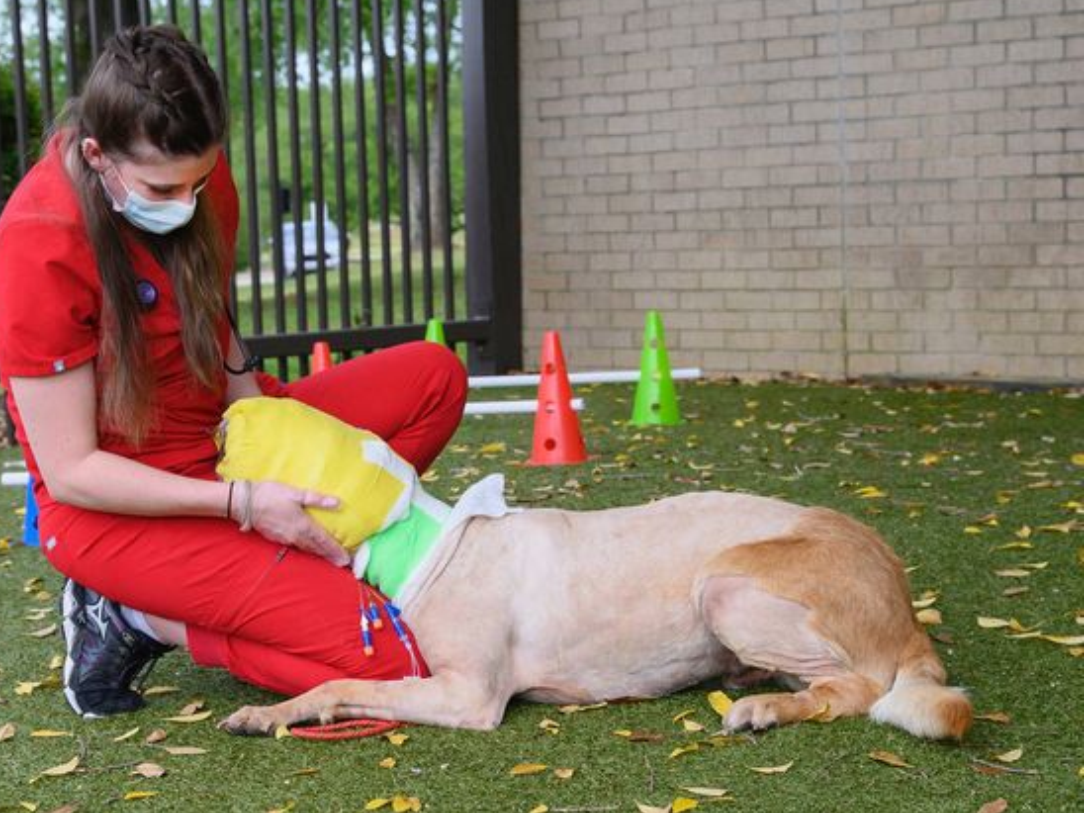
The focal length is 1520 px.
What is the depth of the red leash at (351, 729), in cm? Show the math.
Opposite edges: (288, 735), (399, 722)
True span ≈ 23.4 cm
Apparent span = √((399 - 288)² + (735 - 722)²) = 112 px
Depth = focal length · true span / apparent span = 1520 · 23.4 / 112 = 317.6 cm
